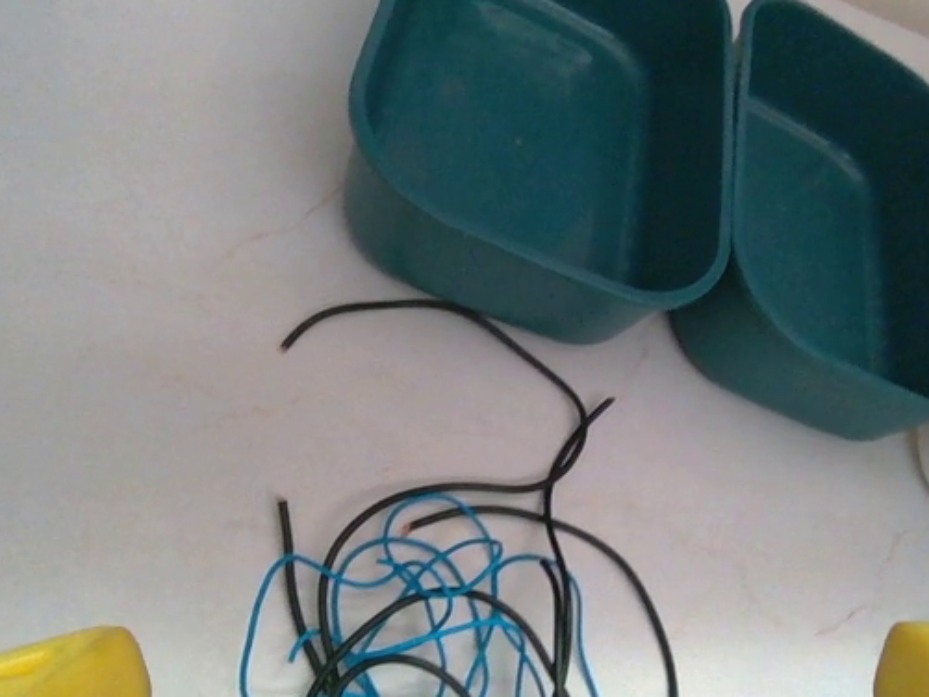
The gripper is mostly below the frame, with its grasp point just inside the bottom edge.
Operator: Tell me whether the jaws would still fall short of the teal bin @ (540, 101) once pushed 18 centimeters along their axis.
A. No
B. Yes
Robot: B.
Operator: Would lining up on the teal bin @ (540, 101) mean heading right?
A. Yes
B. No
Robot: A.
